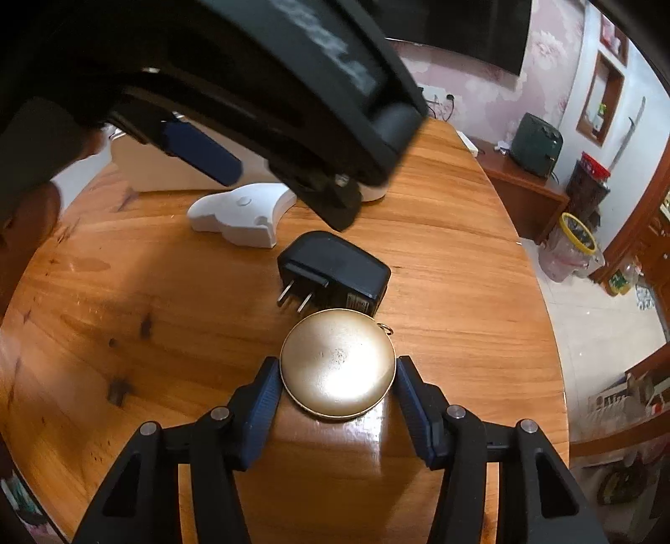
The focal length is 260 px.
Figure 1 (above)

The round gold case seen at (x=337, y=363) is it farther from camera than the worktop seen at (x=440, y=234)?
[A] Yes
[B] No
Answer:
[B]
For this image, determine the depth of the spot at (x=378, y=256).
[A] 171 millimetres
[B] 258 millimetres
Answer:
[A]
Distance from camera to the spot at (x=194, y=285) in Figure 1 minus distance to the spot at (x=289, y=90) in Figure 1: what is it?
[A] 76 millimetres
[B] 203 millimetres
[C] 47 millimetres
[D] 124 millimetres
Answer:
[D]
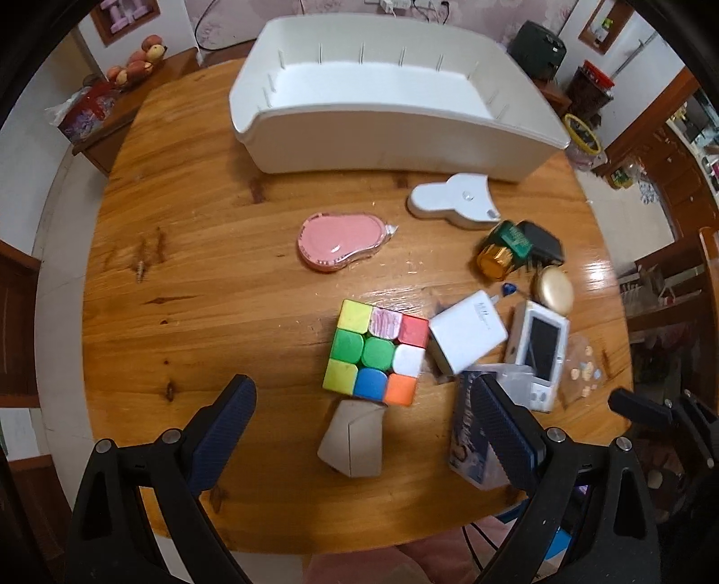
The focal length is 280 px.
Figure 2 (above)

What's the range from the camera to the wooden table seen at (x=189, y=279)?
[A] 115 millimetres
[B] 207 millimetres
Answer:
[B]
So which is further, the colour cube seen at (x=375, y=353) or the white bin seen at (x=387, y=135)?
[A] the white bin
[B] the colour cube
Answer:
[A]
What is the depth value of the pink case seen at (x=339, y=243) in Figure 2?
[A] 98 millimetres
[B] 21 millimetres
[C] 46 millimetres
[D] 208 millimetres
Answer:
[D]
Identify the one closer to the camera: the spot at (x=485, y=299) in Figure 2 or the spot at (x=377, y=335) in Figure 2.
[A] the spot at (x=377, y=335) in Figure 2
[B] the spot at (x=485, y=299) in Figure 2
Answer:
[A]
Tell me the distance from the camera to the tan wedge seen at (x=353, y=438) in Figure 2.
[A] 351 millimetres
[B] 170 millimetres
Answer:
[B]
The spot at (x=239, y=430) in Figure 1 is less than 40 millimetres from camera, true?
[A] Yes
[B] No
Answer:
[B]
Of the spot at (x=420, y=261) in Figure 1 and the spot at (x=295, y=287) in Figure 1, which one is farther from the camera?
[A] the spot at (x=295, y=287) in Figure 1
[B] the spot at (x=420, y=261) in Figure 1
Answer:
[B]
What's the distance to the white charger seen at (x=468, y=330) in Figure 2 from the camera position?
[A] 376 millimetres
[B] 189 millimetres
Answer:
[B]
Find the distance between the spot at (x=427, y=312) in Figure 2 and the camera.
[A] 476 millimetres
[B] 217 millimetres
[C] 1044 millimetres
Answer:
[B]
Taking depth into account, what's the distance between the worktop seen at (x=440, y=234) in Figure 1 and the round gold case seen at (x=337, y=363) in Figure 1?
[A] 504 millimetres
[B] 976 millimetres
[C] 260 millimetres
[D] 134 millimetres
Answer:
[D]
